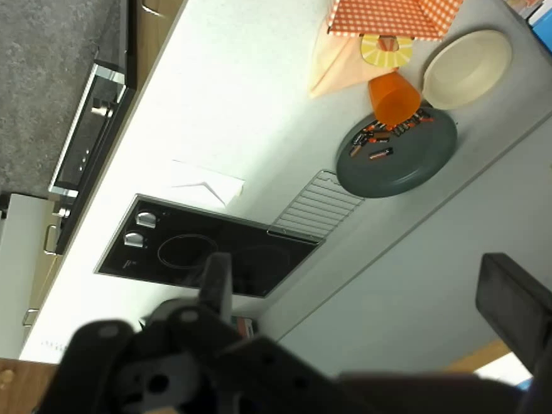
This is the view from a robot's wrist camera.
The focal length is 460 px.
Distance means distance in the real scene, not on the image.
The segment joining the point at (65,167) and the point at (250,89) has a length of 70 centimeters.
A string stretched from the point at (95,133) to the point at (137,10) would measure 31 centimeters.
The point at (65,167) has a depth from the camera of 125 centimeters.
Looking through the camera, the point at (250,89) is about 82 centimeters away.
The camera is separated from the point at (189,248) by 116 centimeters.
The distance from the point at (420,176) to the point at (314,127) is 28 centimeters.
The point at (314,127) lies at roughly 92 centimeters from the camera.
